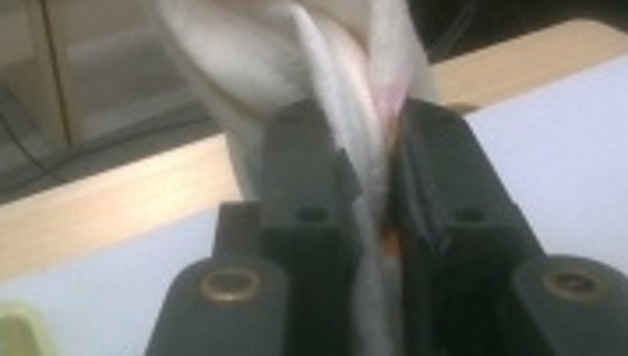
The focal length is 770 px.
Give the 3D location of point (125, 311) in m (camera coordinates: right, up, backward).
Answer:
(-0.106, -0.075, -0.433)

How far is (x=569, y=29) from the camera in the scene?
768 millimetres

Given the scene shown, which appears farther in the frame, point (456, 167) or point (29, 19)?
point (29, 19)

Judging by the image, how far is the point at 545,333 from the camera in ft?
0.21

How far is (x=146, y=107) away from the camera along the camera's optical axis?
1.78 m

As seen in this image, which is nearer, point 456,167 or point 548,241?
point 456,167

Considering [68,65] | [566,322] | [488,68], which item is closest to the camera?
[566,322]

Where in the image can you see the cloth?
(276, 12)

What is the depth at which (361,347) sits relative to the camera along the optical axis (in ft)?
0.28

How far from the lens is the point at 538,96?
2.050 feet

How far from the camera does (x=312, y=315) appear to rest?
3.13 inches

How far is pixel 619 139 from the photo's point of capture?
22.77 inches

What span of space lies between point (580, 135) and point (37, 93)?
4.198ft

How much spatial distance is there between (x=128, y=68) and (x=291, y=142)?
188.5 cm

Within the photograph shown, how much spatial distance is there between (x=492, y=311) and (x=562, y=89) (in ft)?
1.95

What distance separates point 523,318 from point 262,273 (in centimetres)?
2.4

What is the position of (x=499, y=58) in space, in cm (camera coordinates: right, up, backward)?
(17.2, 11.3, -71.6)

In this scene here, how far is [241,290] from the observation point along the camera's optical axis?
7.0cm
